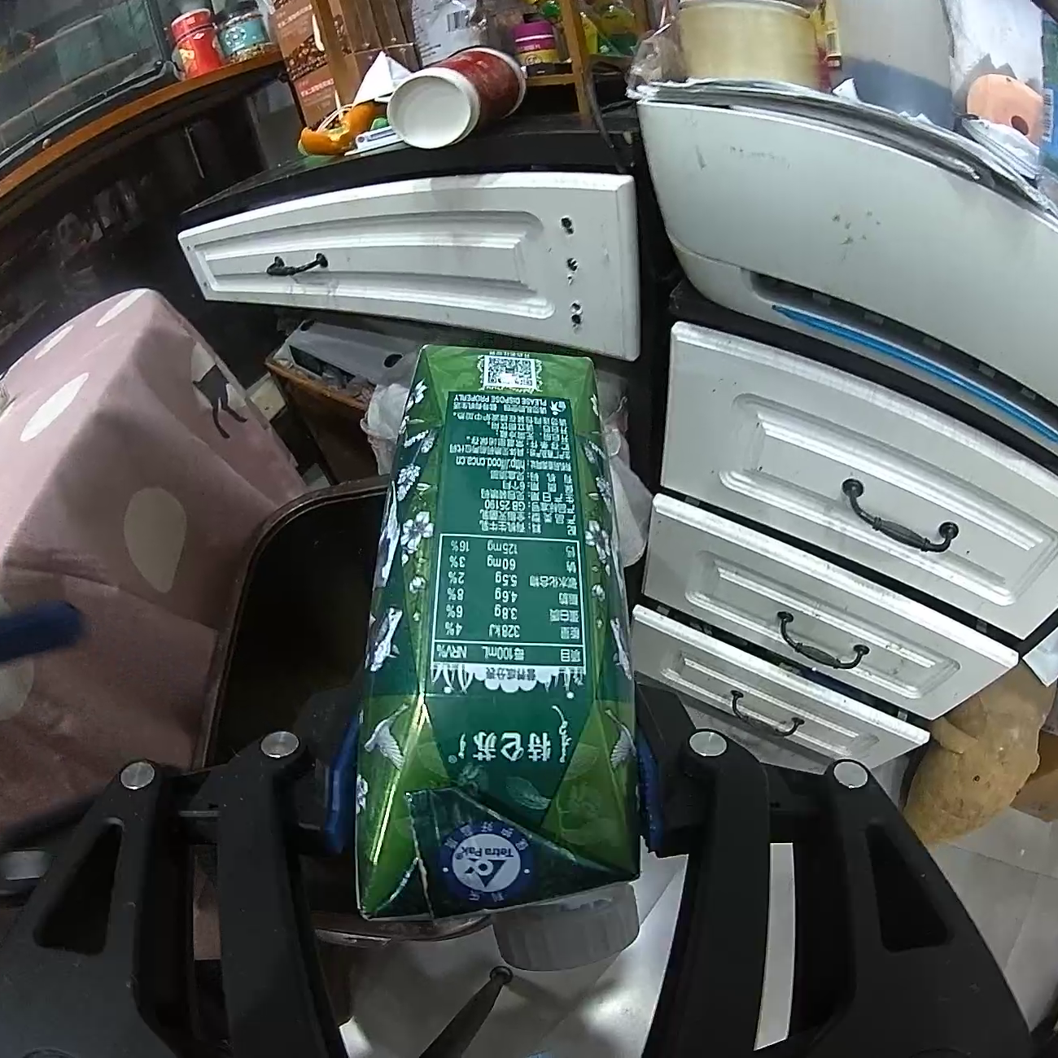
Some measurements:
Input: Which of the pink spotted cloth or the green carton is the shorter distance from the camera?
Output: green carton
Input: Let's figure out how wide the green carton is. Answer in cm. No need to be exact.
Output: 4
Input: From the green carton at (496, 740), how far is the pink spotted cloth at (125, 483) in cm? No need to be exact.
Output: 28
